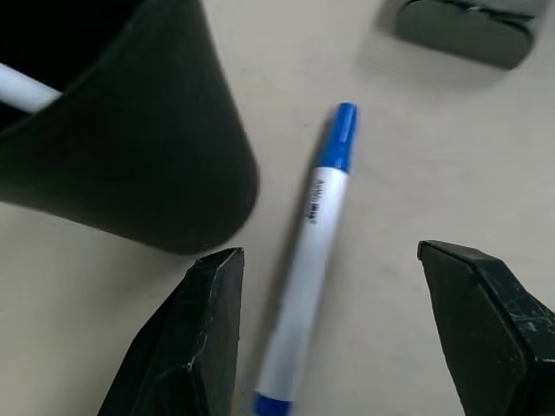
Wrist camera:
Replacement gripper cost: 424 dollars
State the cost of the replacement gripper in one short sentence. The replacement gripper costs 424 dollars.
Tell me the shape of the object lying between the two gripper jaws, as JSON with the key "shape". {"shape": "long, thin cylinder"}
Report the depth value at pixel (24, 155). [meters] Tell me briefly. In camera coordinates, pixel (24, 155) has a depth of 0.067 m.
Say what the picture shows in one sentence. The picture shows a robot gripper's view of a white and blue marker on a pale surface, next to a dark container.
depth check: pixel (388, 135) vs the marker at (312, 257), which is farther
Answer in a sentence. Comparing how far pixel (388, 135) and the marker at (312, 257) are from the camera, the farther is pixel (388, 135).
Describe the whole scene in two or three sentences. A white marker with a blue cap lies on a pale surface between two black gripper jaws. A dark round container holding a white object is at the upper left. Part of a grey and dark object is visible at the upper right.
